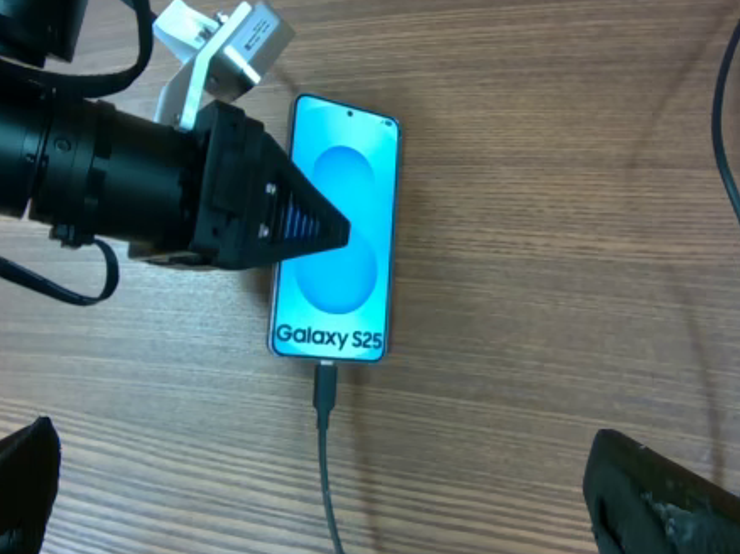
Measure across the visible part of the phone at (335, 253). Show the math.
Real size ~ 13.4 cm
Edge pixels: (326, 358), (350, 105)
Size in pixels = sqrt((350 - 326)**2 + (358 - 105)**2) = 254 px
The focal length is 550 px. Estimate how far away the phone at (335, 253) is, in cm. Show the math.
Distance = focal length * real size / size in pixels = 550 * 13.4 / 254 = 29.0 cm
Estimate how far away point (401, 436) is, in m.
0.31
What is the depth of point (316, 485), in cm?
31.4
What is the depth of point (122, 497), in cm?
34.7
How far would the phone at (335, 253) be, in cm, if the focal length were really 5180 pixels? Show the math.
Distance = focal length * real size / size in pixels = 5180 * 13.4 / 254 = 273.3 cm
